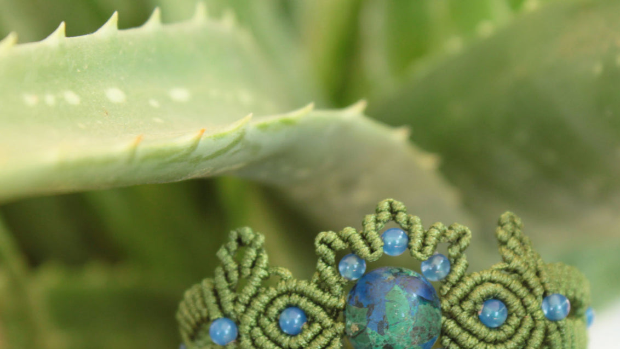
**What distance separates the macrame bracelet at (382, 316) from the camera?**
133 millimeters

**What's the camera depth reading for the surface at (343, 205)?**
155 millimeters

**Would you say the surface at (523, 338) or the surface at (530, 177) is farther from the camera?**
the surface at (530, 177)

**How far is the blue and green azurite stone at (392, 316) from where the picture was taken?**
133 millimeters

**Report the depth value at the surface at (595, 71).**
141 millimeters

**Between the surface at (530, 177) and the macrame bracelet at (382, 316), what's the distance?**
40 millimeters

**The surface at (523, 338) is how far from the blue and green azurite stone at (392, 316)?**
17 millimeters

